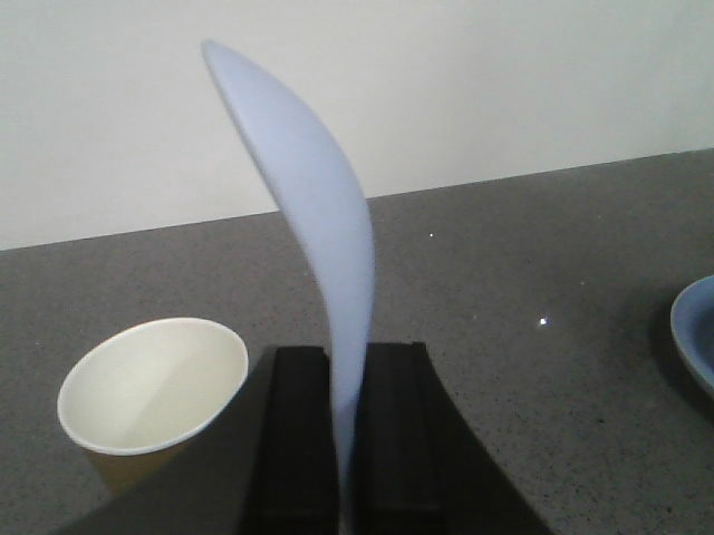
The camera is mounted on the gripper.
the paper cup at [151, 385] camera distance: 0.314 m
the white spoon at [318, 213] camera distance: 0.091 m
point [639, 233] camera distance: 0.612 m
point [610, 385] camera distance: 0.423 m
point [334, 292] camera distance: 0.093 m
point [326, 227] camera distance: 0.092 m
